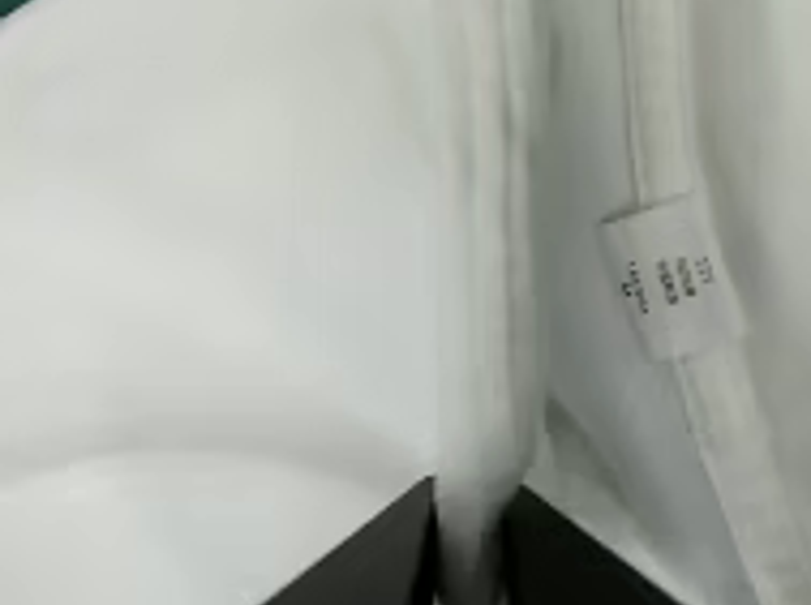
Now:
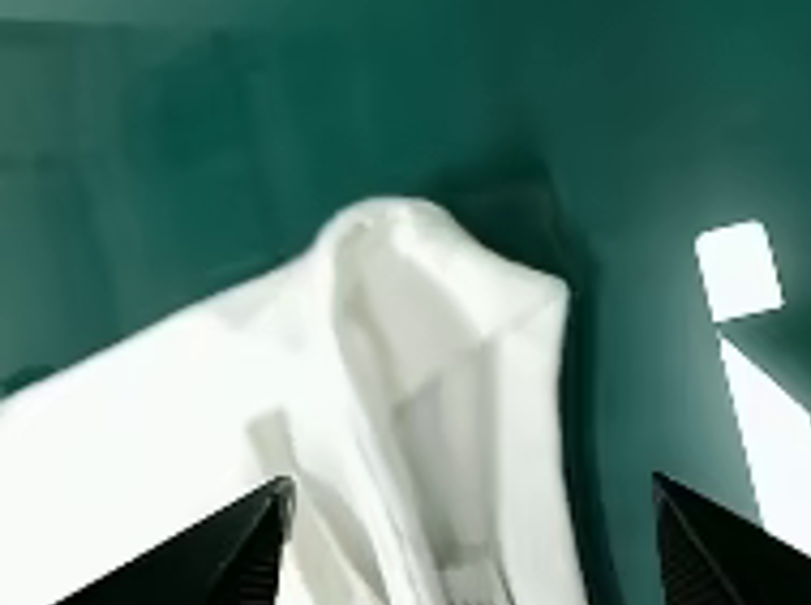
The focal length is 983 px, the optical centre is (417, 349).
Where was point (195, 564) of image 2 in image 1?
on the gripper
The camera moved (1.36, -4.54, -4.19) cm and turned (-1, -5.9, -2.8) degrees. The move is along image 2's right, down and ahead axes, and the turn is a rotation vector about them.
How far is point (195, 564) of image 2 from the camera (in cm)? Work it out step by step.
Same point in image 1: it moves with the camera, so can't triangulate
Estimated depth ≈ 13.0 cm
